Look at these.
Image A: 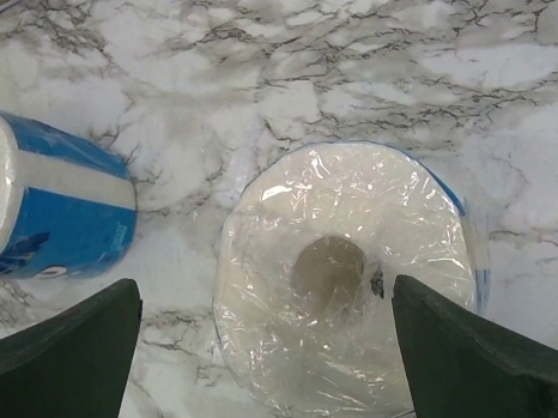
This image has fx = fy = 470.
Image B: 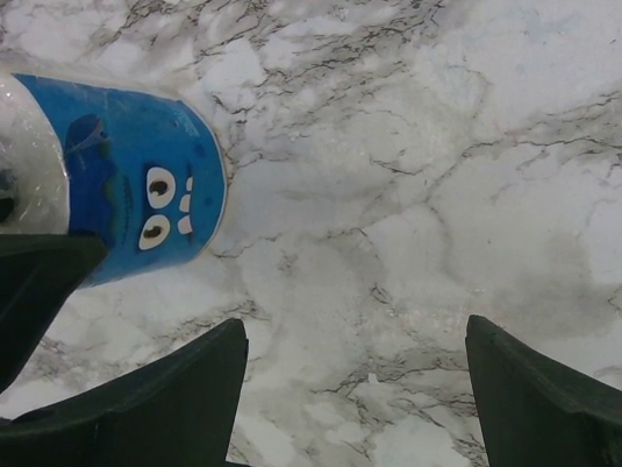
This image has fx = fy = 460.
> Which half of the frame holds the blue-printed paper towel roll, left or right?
left
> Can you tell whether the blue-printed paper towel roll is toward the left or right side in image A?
left
